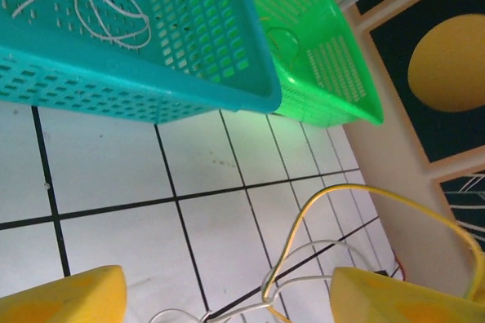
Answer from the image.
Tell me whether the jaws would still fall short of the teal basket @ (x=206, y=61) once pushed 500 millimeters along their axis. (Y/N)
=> N.
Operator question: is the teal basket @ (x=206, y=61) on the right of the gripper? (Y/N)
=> N.
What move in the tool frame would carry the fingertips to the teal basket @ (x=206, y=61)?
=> Left: 17 millimeters; up: 28 millimeters; forward: 225 millimeters.
